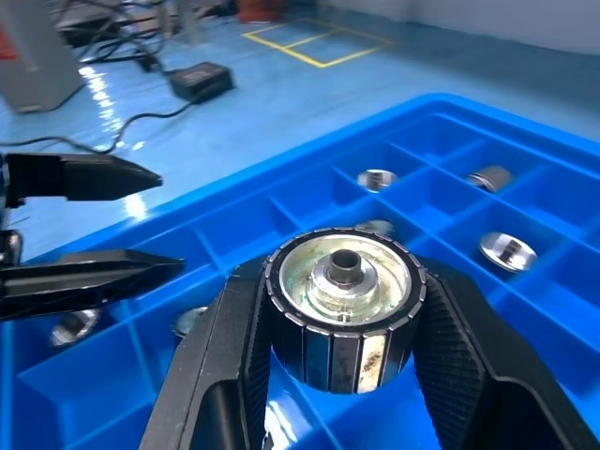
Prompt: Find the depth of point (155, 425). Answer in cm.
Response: about 5.6 centimetres

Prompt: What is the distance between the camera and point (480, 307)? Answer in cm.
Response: about 7.1 centimetres

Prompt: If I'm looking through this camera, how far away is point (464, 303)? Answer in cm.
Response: about 7.2 centimetres

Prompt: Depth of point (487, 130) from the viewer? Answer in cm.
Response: about 25.8 centimetres

